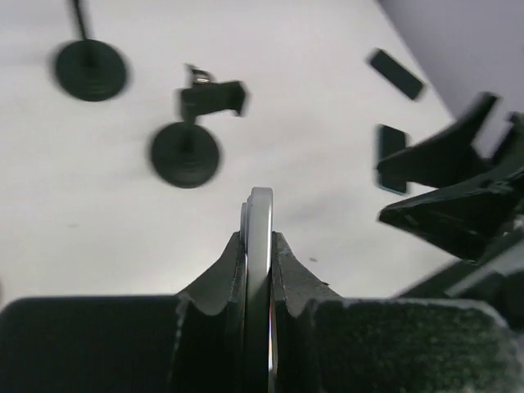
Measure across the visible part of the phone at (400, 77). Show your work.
Actual size ≈ 13.8 cm
Edge pixels: (372, 54), (419, 93)
Size in the image = √((419 − 372)² + (93 − 54)²) = 61 px
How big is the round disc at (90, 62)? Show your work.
Actual size ≈ 8.4 cm
Edge pixels: (90, 40), (90, 101)
Size in the image = 101 − 40 = 61 px
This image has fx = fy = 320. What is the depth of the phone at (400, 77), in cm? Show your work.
Depth = focal length × actual size / size in the image = 320 × 13.8 / 61 = 72.4 cm
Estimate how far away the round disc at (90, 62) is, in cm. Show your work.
Depth = focal length × actual size / size in the image = 320 × 8.4 / 61 = 44.1 cm
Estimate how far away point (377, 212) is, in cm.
57.0
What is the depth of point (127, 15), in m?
0.56
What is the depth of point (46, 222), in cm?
40.7
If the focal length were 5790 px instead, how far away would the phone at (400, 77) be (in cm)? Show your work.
Depth = focal length × actual size / size in the image = 5790 × 13.8 / 61 = 1309.9 cm
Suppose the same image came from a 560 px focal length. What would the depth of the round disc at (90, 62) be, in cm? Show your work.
Depth = focal length × actual size / size in the image = 560 × 8.4 / 61 = 77.1 cm
